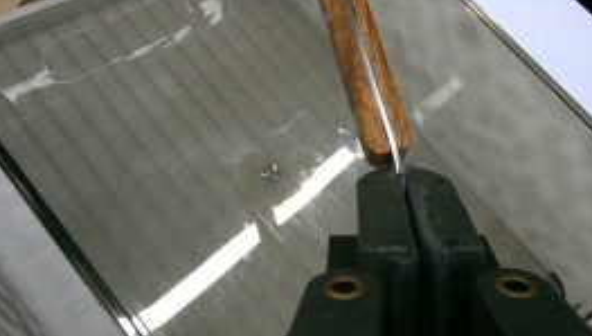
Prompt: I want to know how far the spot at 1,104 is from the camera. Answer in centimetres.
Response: Around 21.7 cm.

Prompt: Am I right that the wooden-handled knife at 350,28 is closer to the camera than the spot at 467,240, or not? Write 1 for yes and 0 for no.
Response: 0

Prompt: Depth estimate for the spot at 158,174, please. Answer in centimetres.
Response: Around 21.3 cm.

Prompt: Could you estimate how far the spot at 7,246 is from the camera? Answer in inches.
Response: Around 7.6 in.

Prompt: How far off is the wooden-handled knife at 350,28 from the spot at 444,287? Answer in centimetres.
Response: Around 5.5 cm.

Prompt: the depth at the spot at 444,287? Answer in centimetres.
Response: Around 7.3 cm.

